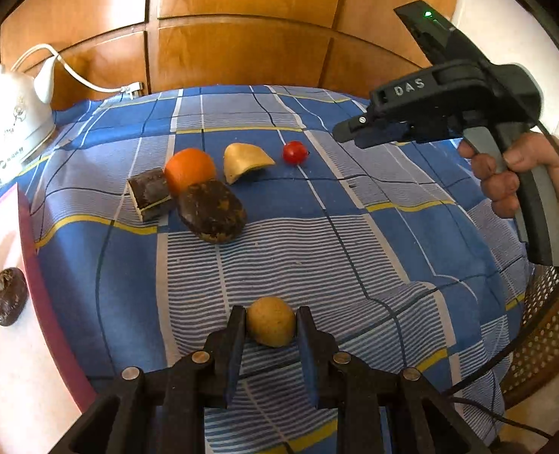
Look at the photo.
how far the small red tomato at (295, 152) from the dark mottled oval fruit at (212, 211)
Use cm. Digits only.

12.6

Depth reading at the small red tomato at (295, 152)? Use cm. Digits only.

23.0

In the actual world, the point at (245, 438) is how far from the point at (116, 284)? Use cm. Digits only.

10.3

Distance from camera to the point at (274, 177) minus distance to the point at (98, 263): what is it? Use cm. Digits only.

11.4

